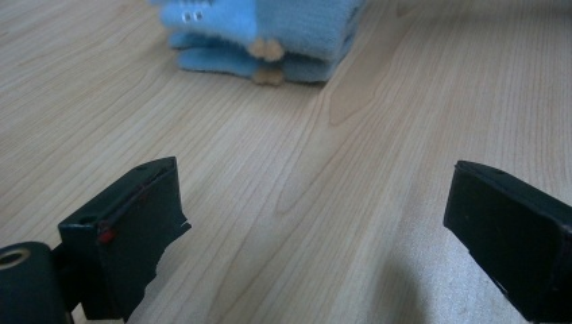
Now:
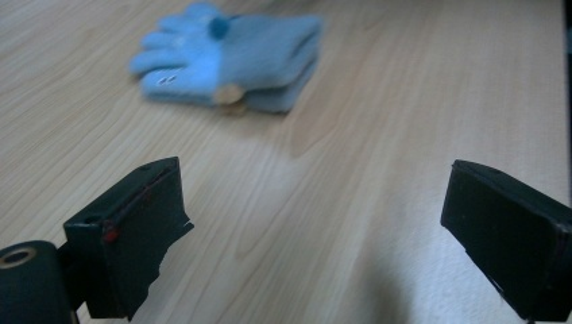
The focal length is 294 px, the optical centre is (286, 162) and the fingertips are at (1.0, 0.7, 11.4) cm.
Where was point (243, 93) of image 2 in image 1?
[284, 54]
